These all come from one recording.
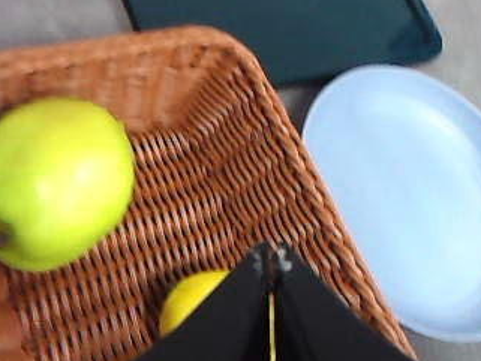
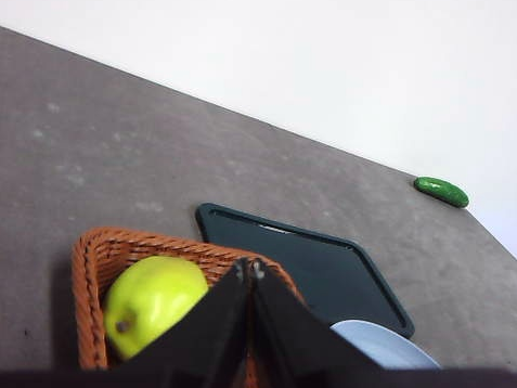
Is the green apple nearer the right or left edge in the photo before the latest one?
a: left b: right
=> a
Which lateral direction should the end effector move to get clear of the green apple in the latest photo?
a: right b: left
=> a
